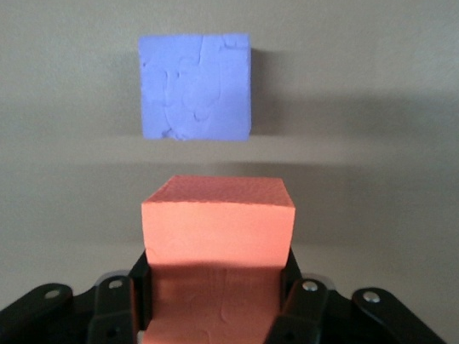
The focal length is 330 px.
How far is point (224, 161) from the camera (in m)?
0.250
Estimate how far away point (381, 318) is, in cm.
9.7
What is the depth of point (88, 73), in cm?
24.5
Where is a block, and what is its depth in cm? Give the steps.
Position in the image: (193, 75)
Opposite edges: (140, 88), (249, 86)
Apparent size = sqrt((249 - 140)^2 + (88 - 86)^2) = 109 px
True size ≈ 6.1 cm
Depth = focal length * true size / apparent size = 330 * 6.1 / 109 = 18.5 cm
